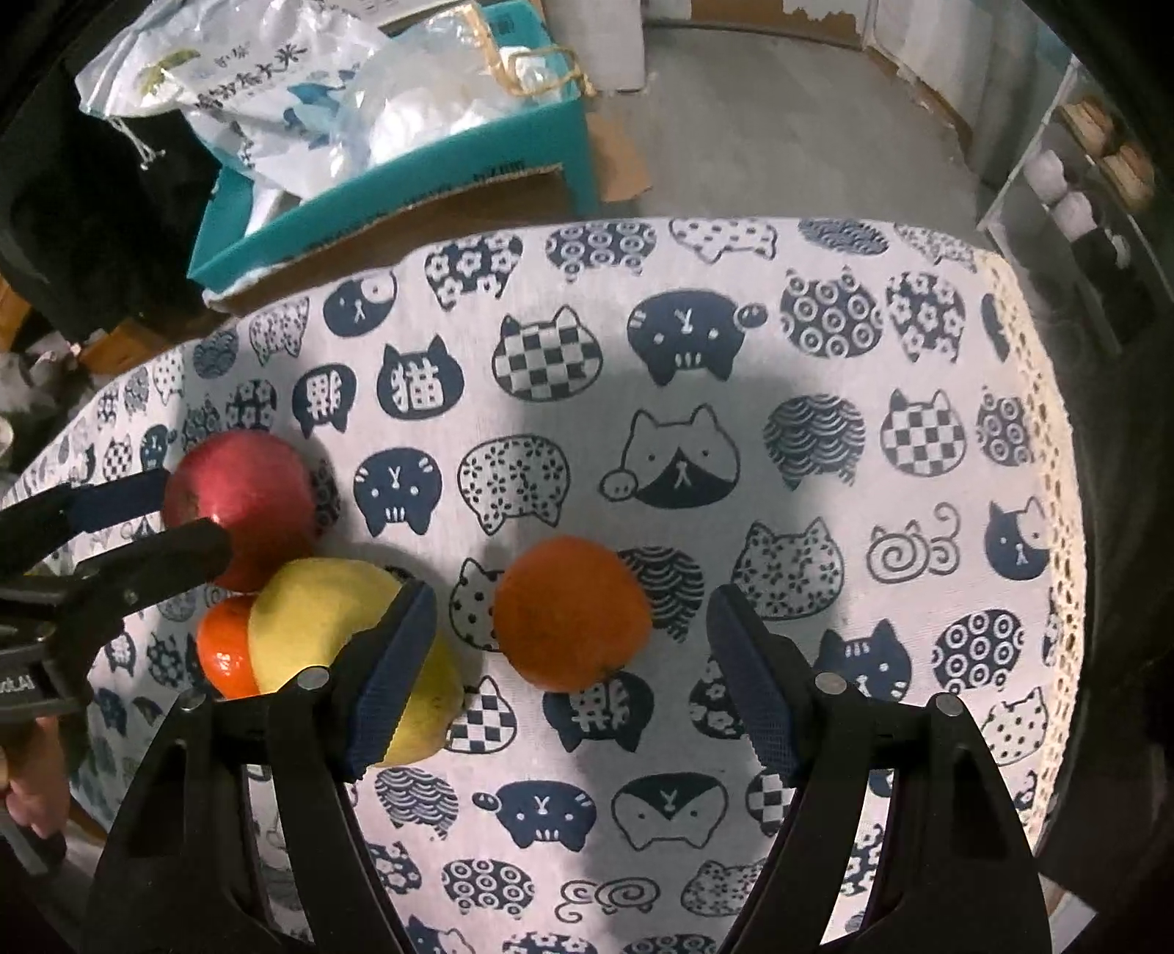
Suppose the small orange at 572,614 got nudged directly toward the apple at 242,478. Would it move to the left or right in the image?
Left

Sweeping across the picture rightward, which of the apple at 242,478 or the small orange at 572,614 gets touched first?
The apple

